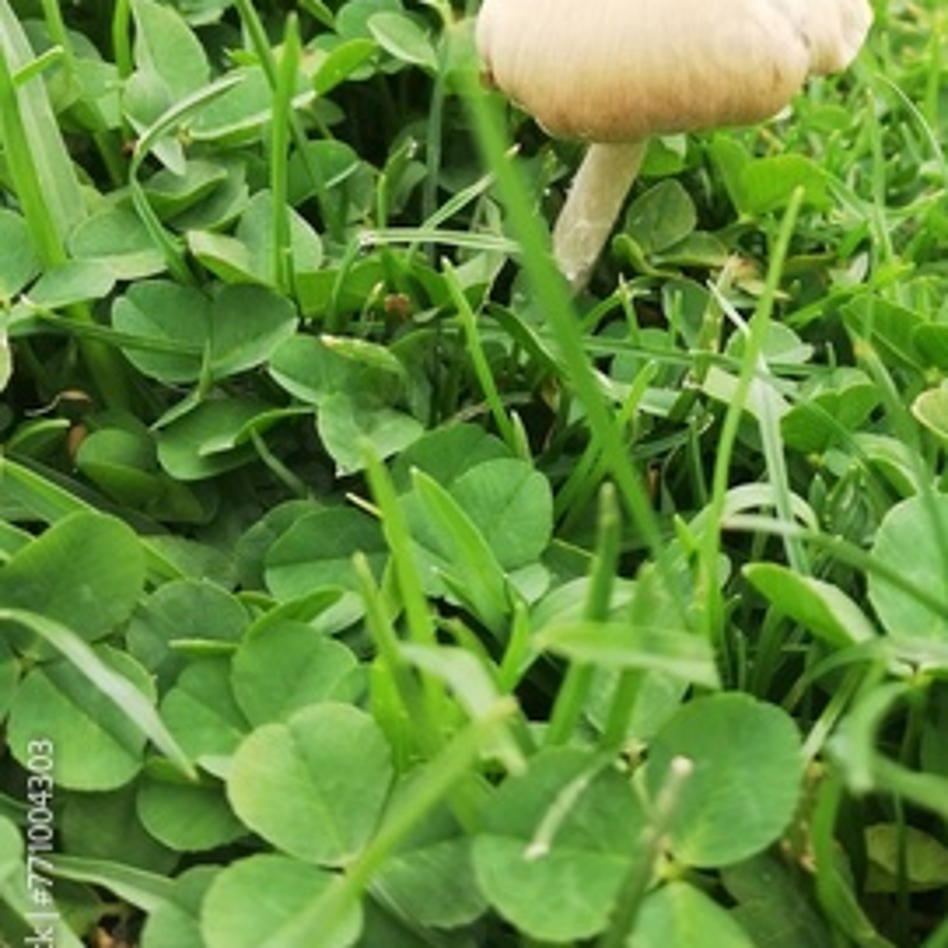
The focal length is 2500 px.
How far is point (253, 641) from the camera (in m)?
0.220
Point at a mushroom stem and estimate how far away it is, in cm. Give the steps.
Position in the image: (596, 208)
Opposite edges: (571, 288), (624, 141)
Apparent size = √((624 - 571)² + (288 - 141)²) = 156 px
Real size ≈ 1.7 cm
Distance = focal length × real size / apparent size = 2500 × 1.7 / 156 = 27.2 cm
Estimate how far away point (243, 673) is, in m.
0.219
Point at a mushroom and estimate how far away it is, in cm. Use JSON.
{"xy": [659, 8], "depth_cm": 23.8}
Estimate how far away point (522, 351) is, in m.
0.258
